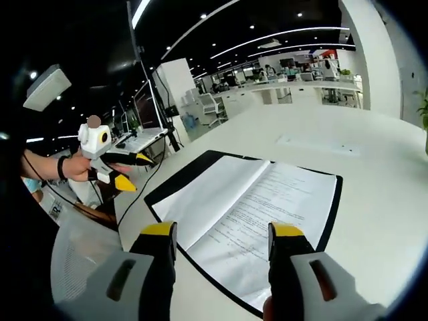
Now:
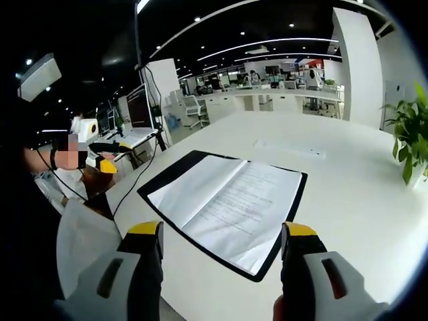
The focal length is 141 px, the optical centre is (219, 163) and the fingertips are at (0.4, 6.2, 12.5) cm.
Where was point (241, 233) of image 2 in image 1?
[261, 262]
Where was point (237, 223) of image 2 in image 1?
[256, 249]
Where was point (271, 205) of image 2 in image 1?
[303, 223]
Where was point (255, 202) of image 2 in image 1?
[281, 220]
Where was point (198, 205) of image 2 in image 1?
[209, 222]
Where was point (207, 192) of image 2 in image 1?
[221, 204]
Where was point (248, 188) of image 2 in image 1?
[272, 200]
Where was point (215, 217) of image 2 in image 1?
[227, 239]
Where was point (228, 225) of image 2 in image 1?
[244, 250]
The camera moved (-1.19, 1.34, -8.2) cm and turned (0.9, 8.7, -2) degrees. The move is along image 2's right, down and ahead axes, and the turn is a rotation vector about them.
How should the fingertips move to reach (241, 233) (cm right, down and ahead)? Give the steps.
Same point in image 1: (261, 262)
Lens distortion: too large to triangulate
Estimated depth ≈ 24.9 cm
Right of the camera ≈ 4.3 cm
Down from the camera ≈ 13.6 cm
From the fingertips = (right, down, depth) - fingertips = (4.3, 13.6, 24.9) - (0.4, 6.2, 12.5) = (3.9, 7.4, 12.4) cm
Is that point where the fingertips would close? no
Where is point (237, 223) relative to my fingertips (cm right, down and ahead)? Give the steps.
Same point in image 1: (256, 249)
Lens distortion: too large to triangulate
Estimated depth ≈ 27.1 cm
Right of the camera ≈ 3.7 cm
Down from the camera ≈ 12.4 cm
From the fingertips = (right, down, depth) - fingertips = (3.7, 12.4, 27.1) - (0.4, 6.2, 12.5) = (3.3, 6.2, 14.6) cm
Is that point where the fingertips would close? no
